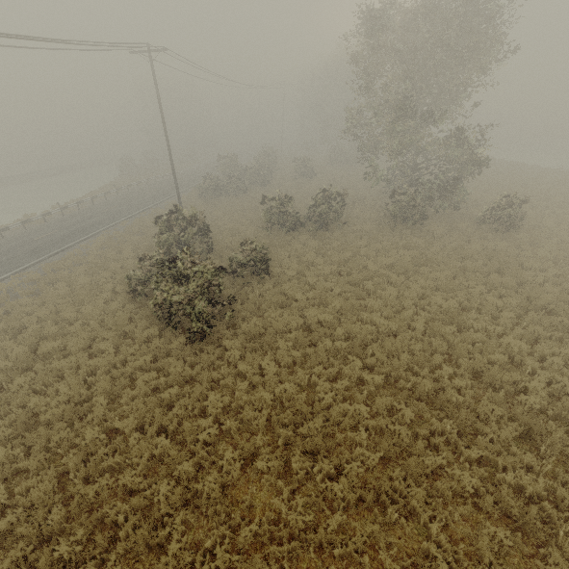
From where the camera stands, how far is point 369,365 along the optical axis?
408 inches

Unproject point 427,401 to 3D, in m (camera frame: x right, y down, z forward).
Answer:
(4.29, 3.52, 9.11)

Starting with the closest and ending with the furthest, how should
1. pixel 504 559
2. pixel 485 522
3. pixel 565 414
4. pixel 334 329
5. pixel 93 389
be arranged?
pixel 504 559 < pixel 485 522 < pixel 565 414 < pixel 93 389 < pixel 334 329

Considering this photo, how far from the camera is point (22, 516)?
22.5 ft

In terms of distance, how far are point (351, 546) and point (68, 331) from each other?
1305cm

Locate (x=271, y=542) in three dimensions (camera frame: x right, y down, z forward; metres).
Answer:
(-0.28, 5.40, 6.39)

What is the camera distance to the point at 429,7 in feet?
55.8

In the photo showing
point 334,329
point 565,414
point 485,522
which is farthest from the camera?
point 334,329

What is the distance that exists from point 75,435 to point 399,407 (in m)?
9.13

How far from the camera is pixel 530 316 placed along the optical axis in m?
11.9

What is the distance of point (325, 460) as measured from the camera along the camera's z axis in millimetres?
7377

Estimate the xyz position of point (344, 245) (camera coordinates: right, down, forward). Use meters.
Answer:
(3.62, -2.31, 18.58)

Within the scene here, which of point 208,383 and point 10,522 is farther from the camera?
point 208,383

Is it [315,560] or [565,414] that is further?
[565,414]

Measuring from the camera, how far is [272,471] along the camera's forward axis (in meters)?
7.46

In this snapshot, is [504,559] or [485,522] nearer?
[504,559]

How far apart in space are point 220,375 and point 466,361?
8191mm

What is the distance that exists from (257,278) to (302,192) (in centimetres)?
1929

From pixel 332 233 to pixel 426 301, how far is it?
9.77 m

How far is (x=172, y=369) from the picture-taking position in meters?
10.4

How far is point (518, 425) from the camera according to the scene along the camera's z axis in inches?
310

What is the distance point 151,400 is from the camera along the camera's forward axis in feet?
30.7
